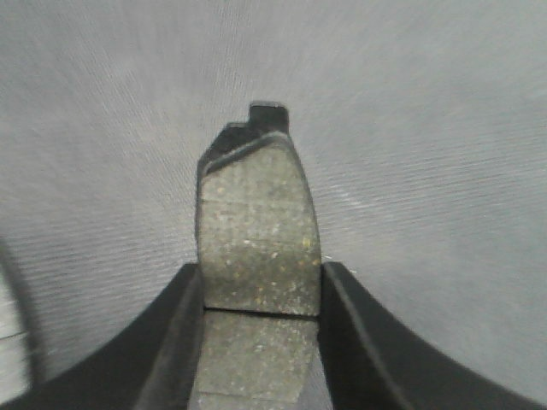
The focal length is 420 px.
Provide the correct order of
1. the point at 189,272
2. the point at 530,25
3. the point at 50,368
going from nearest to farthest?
the point at 189,272, the point at 50,368, the point at 530,25

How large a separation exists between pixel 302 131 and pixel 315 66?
0.036 meters

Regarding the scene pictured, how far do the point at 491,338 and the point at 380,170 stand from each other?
0.115m

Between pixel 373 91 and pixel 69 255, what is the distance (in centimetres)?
17.4

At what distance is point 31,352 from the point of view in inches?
6.89

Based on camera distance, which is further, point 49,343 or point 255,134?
point 49,343

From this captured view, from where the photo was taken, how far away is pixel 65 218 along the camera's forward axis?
185 mm

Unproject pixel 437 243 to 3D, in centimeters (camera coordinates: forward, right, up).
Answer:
(23.4, 9.7, -3.1)

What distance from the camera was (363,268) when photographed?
0.221 meters

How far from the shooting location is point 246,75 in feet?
0.701

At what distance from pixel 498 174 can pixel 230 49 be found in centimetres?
17.1

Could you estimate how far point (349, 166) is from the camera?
224 mm

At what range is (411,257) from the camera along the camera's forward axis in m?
0.229

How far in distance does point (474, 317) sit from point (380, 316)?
7.07 inches

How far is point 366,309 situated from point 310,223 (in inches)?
1.17

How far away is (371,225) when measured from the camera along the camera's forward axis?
22.4 centimetres

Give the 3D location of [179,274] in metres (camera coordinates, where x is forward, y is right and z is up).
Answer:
(0.110, -0.021, -0.023)

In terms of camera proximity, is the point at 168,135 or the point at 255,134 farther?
the point at 168,135

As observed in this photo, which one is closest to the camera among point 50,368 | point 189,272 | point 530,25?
point 189,272

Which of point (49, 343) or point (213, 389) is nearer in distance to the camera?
point (213, 389)

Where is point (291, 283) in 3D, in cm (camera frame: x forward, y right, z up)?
(11.4, 0.8, -2.6)

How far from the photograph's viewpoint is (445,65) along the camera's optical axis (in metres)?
0.247

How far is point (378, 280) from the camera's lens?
0.730 ft
